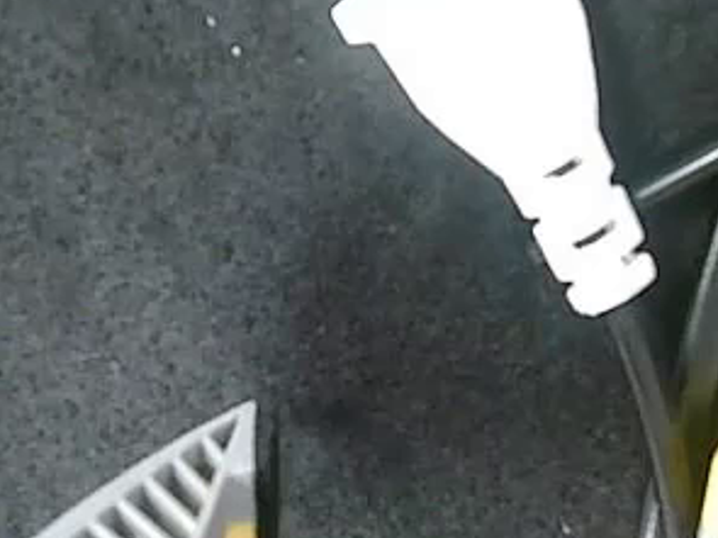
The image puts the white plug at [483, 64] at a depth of 0.10 m.
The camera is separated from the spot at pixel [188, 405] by 0.13 m.
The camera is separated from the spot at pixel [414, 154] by 0.12 m.
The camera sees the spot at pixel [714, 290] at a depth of 0.12 m.
